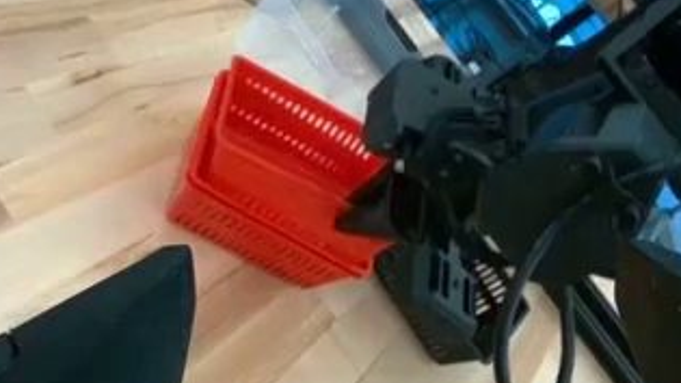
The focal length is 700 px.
Which is closer to where the photo was taken from, point (465,107) or point (39,204)?
point (465,107)

Which is closer to where the photo was taken from, point (422,197) or point (513,249)?
point (513,249)

Which is closer to where the photo was taken from, point (70,249) or point (502,176)?
point (502,176)

